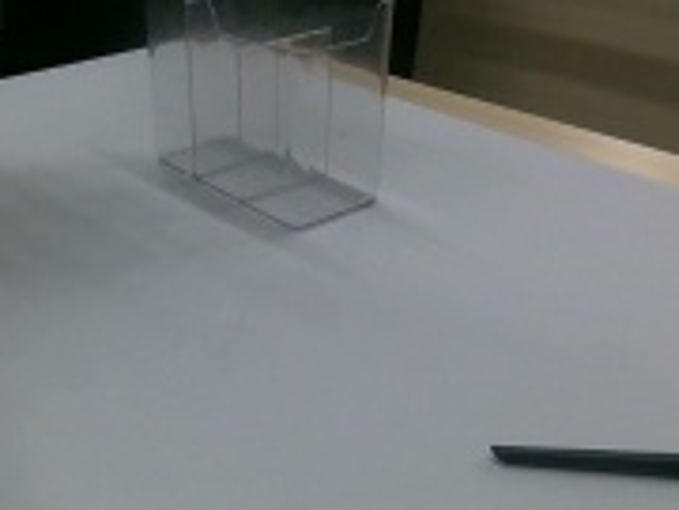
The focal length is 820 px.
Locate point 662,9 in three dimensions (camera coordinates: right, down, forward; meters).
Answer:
(0.538, -0.411, 1.498)

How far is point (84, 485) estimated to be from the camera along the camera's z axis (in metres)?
0.238

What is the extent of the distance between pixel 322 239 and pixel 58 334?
0.135 m

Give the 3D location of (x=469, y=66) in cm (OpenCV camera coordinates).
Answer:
(26.0, -38.5, 177.1)

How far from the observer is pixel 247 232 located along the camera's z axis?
39.4 cm

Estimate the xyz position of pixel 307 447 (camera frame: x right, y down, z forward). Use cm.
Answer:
(-1.1, 6.1, 25.8)

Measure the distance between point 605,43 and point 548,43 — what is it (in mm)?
110

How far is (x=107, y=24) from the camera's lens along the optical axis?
3.266 feet

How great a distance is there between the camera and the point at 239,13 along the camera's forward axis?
421mm

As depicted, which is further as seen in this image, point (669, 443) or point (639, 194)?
point (639, 194)

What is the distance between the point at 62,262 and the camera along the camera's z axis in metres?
0.362

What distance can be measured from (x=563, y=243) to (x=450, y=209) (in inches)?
2.31

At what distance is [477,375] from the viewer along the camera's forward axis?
0.297 meters

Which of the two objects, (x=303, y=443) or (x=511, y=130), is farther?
(x=511, y=130)

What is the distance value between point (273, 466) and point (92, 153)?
0.967ft

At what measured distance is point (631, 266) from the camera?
377mm

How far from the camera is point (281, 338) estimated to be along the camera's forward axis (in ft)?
1.035

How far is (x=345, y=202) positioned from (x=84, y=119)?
223mm

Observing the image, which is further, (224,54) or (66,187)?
(66,187)

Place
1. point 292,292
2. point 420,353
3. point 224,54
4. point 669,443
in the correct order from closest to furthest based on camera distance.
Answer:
point 669,443 → point 420,353 → point 292,292 → point 224,54

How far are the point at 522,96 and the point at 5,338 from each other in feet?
5.028

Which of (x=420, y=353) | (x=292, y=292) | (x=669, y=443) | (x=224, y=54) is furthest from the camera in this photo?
(x=224, y=54)

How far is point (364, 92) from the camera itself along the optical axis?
1.285 feet
